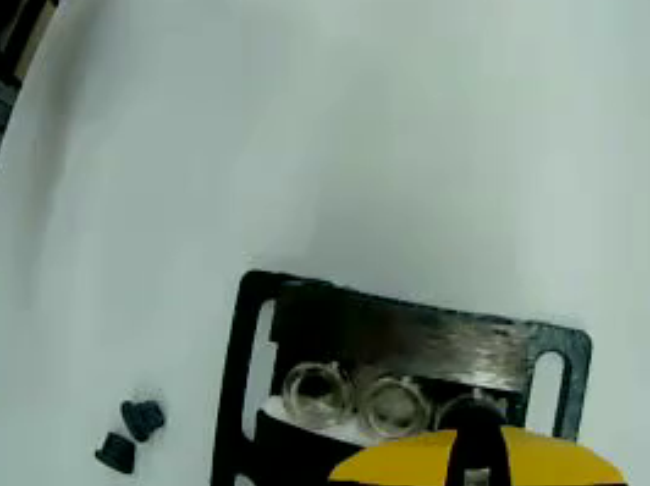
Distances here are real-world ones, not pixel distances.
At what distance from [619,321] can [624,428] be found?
44 millimetres

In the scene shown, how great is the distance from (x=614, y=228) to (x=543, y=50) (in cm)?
8.3

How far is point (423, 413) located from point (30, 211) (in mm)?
223

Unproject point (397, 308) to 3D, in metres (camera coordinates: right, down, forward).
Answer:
(0.021, 0.020, 0.153)

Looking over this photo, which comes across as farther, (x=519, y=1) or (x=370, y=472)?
(x=519, y=1)

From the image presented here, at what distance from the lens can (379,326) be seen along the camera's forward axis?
6.00 inches

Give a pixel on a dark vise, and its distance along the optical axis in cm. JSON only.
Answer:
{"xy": [248, 377], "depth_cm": 20.1}

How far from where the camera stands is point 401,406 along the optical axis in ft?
0.464

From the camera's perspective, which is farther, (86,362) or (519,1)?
(86,362)

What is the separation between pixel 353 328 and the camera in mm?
154

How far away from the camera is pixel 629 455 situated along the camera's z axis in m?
0.165

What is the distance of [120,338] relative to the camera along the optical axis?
0.221 metres

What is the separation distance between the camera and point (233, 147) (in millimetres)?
222

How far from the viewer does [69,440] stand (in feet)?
0.726

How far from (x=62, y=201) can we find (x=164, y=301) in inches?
3.23

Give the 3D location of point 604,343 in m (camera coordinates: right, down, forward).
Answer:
(0.103, 0.041, 0.174)

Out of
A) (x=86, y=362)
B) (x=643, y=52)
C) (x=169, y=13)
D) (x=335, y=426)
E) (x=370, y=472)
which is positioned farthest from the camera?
(x=169, y=13)

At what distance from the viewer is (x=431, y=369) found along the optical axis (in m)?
0.146
